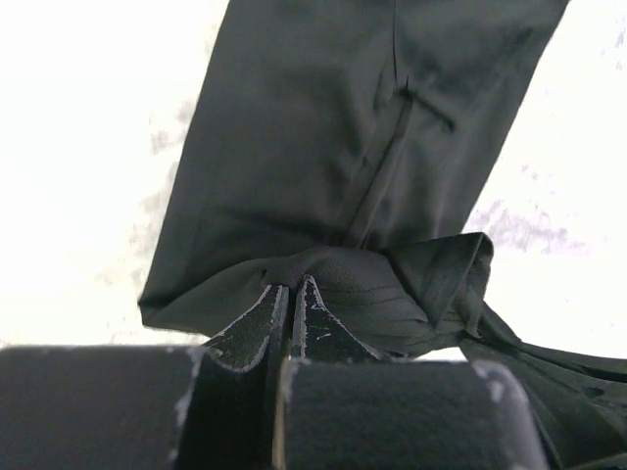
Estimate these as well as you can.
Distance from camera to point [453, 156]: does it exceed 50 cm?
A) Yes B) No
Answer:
B) No
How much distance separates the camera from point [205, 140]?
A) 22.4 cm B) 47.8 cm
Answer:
A) 22.4 cm
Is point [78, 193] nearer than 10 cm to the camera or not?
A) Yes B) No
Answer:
B) No
